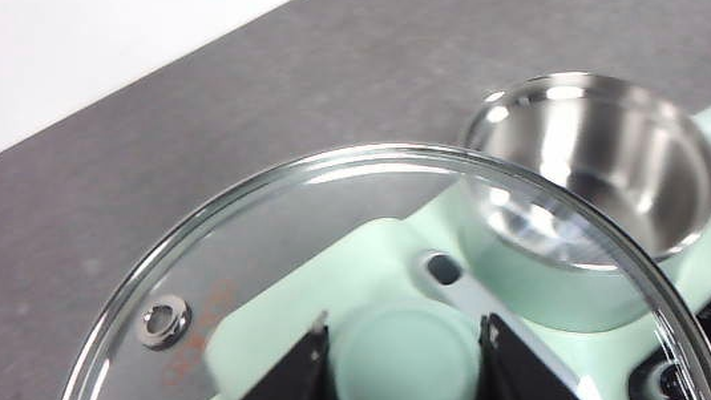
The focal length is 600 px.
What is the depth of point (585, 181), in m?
0.44
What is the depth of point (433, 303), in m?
0.11
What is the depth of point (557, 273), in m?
0.35
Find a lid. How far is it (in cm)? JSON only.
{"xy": [367, 241], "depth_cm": 17.3}
